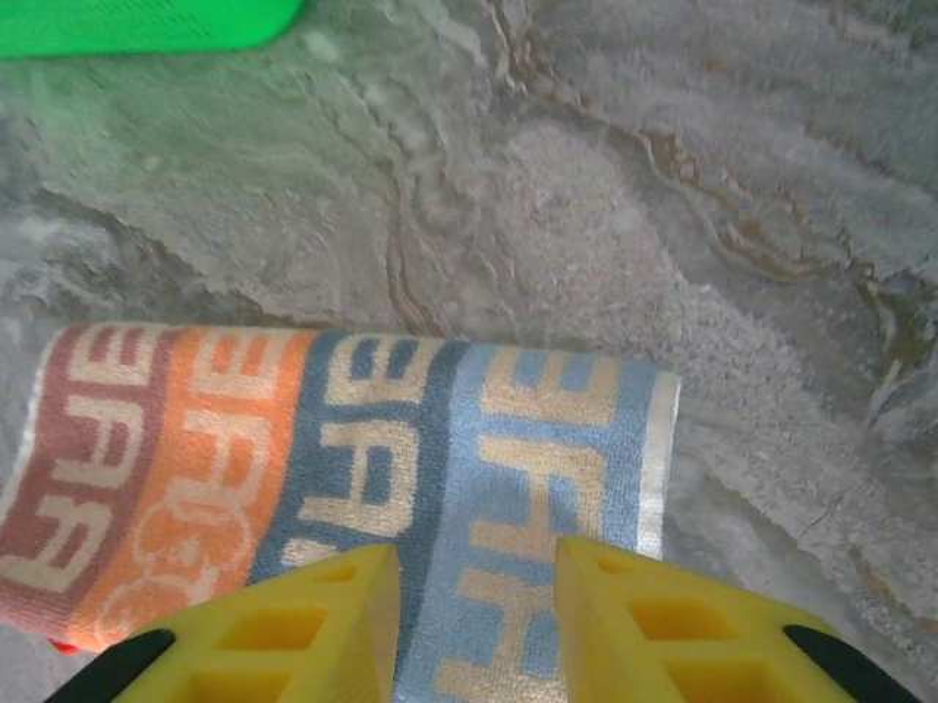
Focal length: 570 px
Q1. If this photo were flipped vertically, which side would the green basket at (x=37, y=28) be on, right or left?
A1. left

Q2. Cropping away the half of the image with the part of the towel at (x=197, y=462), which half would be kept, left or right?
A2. right

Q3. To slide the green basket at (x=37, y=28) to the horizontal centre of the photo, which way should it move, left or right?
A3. right

